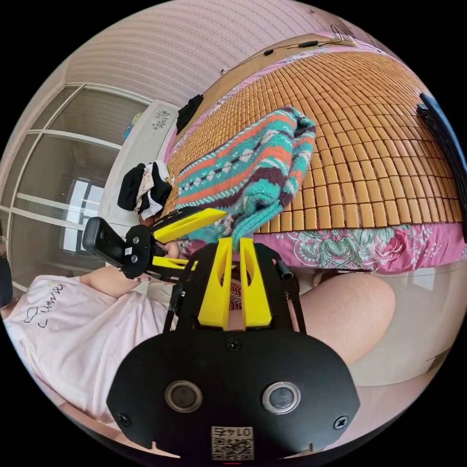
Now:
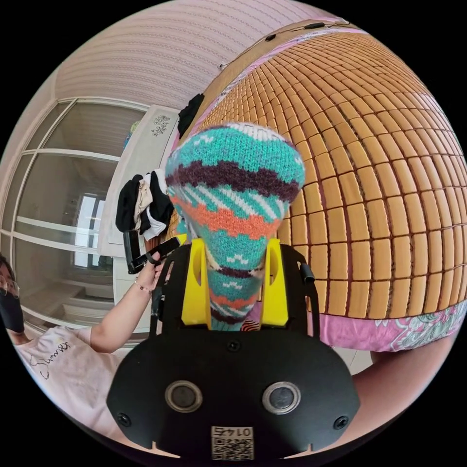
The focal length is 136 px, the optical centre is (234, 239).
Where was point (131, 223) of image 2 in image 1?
[133, 202]
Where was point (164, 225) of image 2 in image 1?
[160, 207]
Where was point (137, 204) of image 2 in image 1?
[140, 187]
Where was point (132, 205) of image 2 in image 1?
[136, 187]
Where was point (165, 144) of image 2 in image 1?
[163, 138]
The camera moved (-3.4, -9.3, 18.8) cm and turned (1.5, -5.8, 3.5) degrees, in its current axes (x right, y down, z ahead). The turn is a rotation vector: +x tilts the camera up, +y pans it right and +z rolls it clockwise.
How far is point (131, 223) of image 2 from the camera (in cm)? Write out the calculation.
In image 1: (133, 202)
Lens distortion: too large to triangulate
Depth ≈ 58.7 cm
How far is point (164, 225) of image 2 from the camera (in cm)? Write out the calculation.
In image 1: (160, 207)
Lens distortion: too large to triangulate
Depth ≈ 70.2 cm
